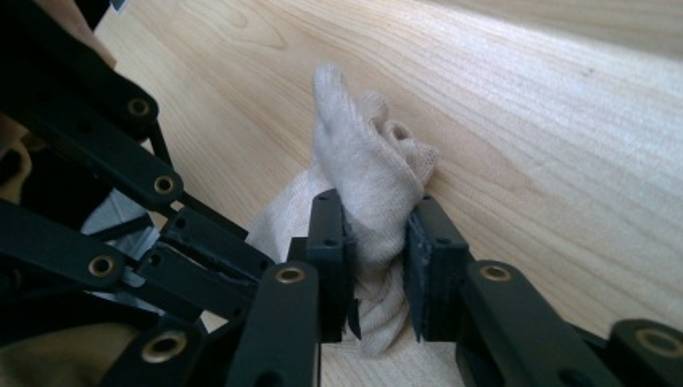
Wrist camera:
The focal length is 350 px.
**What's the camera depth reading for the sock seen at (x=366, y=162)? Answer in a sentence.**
Seen from the camera, the sock seen at (x=366, y=162) lies at a depth of 0.088 meters.

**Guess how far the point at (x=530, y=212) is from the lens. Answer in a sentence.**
From the lens, the point at (x=530, y=212) is about 0.100 meters away.

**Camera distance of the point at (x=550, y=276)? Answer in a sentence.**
From the lens, the point at (x=550, y=276) is about 0.092 meters away.

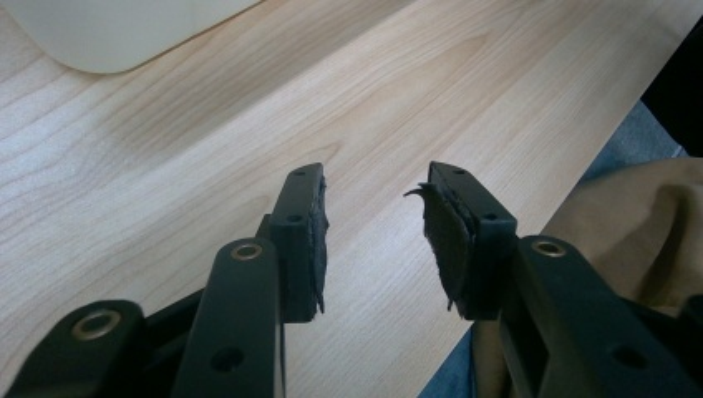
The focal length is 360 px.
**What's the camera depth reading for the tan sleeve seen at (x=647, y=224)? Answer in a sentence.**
Seen from the camera, the tan sleeve seen at (x=647, y=224) lies at a depth of 0.284 meters.

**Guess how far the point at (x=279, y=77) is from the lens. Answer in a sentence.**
From the lens, the point at (x=279, y=77) is about 0.192 meters away.

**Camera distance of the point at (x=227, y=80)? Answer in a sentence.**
From the lens, the point at (x=227, y=80) is about 0.182 meters away.

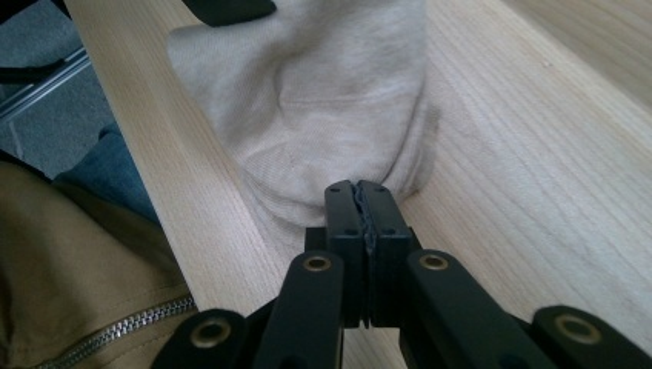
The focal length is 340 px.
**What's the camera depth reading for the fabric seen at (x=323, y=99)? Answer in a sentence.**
Seen from the camera, the fabric seen at (x=323, y=99) lies at a depth of 0.120 meters.

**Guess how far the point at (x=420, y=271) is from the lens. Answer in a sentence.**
From the lens, the point at (x=420, y=271) is about 0.061 meters away.

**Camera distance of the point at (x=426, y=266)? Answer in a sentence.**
From the lens, the point at (x=426, y=266) is about 0.062 meters away.

